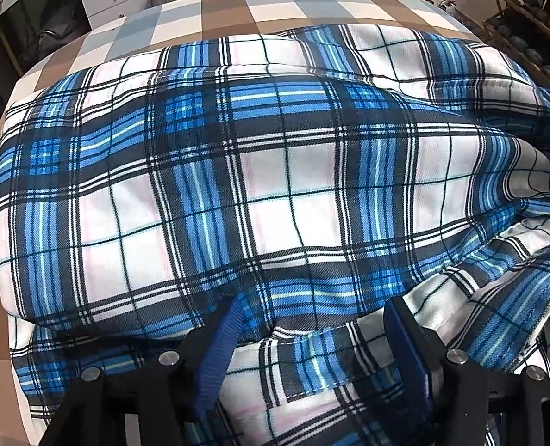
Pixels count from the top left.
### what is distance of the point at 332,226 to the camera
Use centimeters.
11.4 centimeters

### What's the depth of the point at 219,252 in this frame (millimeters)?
110 millimeters

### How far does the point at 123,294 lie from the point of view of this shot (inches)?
4.0 inches

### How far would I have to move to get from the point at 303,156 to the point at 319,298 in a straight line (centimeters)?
5.7 centimeters

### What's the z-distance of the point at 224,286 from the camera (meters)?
0.111 meters

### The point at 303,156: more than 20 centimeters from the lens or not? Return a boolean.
false

